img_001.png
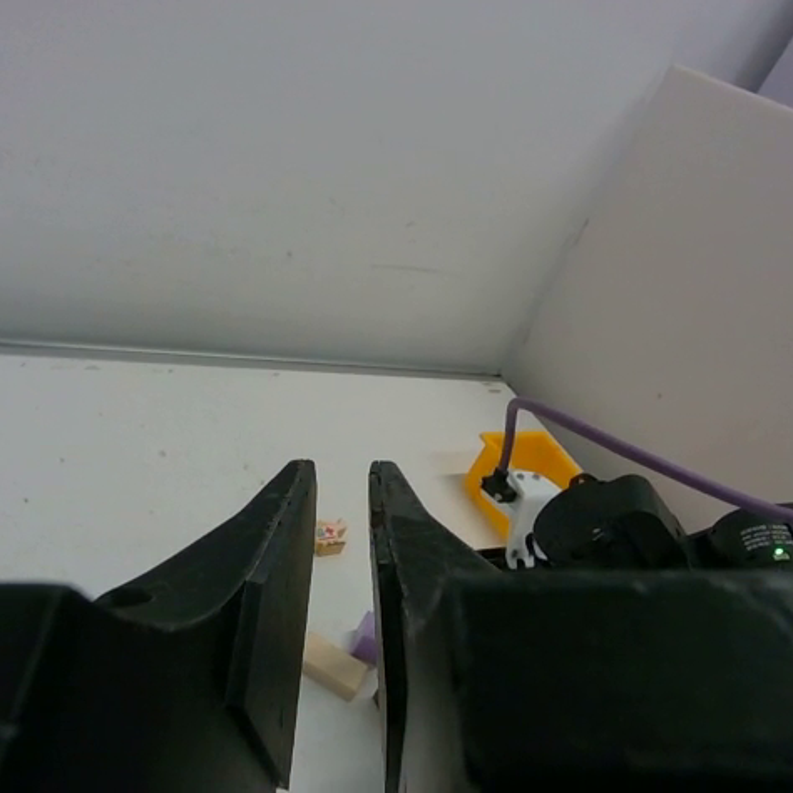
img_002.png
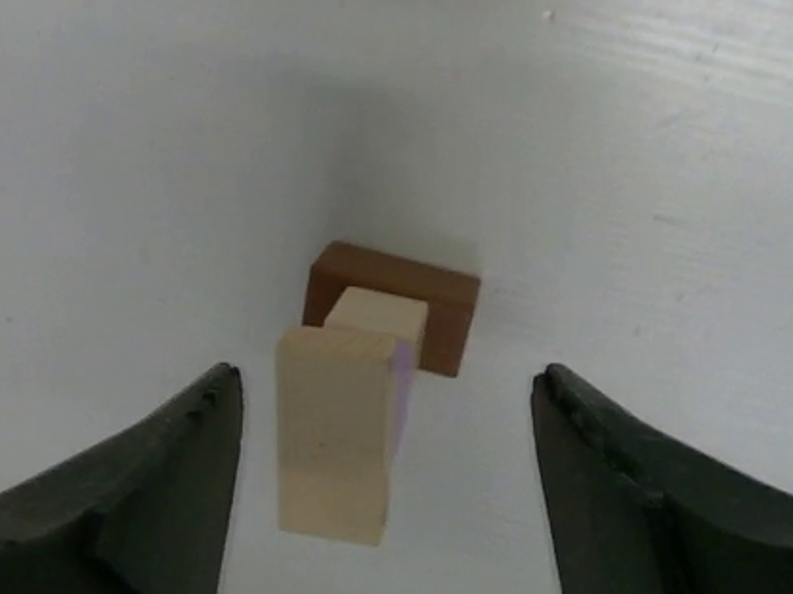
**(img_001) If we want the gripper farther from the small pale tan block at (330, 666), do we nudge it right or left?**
Right

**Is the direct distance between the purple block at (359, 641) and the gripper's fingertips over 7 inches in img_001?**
Yes

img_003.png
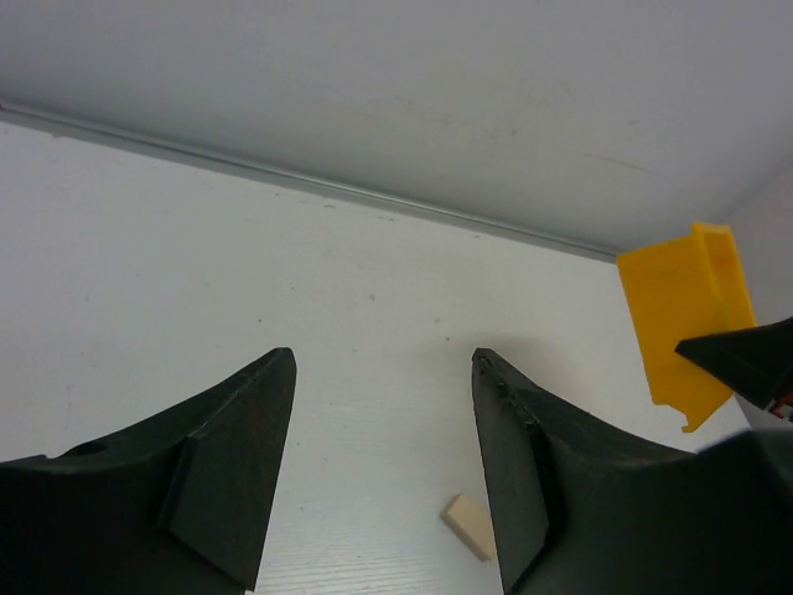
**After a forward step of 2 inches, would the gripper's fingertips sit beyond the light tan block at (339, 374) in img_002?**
Yes

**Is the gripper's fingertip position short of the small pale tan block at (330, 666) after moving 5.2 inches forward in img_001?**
No

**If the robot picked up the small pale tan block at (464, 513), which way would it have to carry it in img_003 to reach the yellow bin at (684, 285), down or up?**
Up

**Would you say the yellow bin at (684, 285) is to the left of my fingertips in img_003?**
No

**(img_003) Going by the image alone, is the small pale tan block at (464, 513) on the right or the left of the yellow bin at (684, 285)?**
Left

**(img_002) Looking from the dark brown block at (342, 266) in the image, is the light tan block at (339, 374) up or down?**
Down

